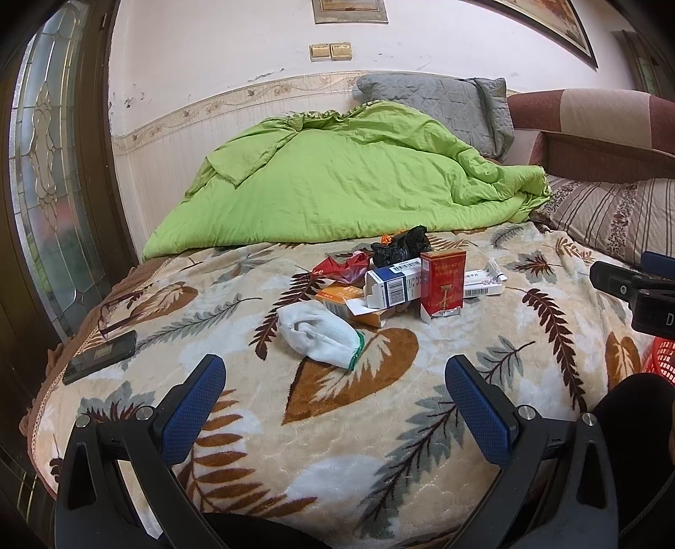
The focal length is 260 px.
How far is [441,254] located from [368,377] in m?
0.159

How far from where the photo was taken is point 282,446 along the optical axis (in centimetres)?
17.7

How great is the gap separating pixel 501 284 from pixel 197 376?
1.257ft

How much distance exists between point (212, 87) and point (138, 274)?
0.819 m

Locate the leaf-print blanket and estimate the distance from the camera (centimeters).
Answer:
(380, 444), 17.4 centimeters

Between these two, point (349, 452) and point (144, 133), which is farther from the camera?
point (144, 133)

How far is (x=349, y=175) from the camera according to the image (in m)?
0.690

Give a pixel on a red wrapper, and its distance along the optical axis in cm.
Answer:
[344,267], 37.4 cm

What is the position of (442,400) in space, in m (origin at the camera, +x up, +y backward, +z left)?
(-0.105, -0.198, -0.094)

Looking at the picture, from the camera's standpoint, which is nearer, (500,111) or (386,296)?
(386,296)

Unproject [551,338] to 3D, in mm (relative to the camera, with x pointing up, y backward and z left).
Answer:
(-68, -227, -259)

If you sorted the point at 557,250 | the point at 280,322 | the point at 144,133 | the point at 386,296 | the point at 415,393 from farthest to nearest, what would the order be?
1. the point at 144,133
2. the point at 557,250
3. the point at 386,296
4. the point at 280,322
5. the point at 415,393

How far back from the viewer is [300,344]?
25.6cm

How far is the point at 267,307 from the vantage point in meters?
0.365

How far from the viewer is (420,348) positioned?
264mm

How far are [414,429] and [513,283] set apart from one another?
314mm

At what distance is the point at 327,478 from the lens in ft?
0.501

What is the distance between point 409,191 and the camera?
0.695 metres

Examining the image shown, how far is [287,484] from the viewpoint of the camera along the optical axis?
0.487ft
